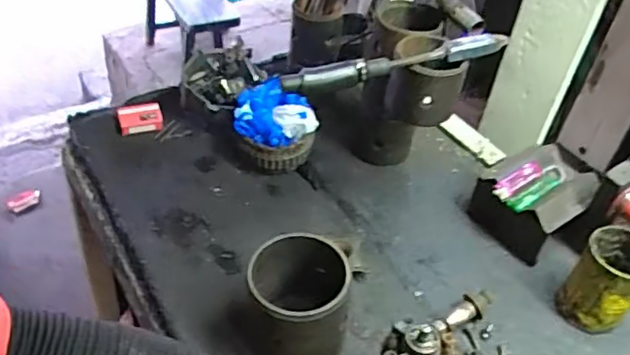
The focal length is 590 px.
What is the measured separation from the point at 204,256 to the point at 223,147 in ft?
0.718

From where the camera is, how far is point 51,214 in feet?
6.564

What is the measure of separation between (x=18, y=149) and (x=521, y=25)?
7.565 ft

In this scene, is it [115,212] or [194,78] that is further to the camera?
[194,78]

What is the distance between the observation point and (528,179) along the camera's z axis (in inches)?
30.63

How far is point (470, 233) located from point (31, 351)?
0.620 m

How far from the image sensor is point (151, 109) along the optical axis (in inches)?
37.41

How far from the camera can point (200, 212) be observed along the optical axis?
0.840 meters

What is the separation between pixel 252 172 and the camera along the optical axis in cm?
90.8

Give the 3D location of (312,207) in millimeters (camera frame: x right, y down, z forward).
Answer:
(-4, 44, 861)

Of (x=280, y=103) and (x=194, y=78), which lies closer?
(x=280, y=103)

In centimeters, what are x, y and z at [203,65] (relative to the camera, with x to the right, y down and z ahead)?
(-18.4, -18.5, 97.3)

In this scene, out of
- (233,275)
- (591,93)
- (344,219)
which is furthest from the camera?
(591,93)

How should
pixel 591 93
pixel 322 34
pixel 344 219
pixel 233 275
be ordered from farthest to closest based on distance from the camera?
pixel 591 93
pixel 322 34
pixel 344 219
pixel 233 275

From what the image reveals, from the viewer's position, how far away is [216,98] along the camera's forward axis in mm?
902

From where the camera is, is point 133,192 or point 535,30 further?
point 535,30

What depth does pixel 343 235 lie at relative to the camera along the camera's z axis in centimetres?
79.1

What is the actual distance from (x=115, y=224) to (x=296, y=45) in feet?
1.338

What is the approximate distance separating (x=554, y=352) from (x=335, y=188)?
1.227ft

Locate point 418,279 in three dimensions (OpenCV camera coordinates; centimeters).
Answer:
(13.4, 13.2, 76.6)

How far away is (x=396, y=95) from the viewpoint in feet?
2.434

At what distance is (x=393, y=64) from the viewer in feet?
2.275

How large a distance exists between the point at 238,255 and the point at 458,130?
421 millimetres
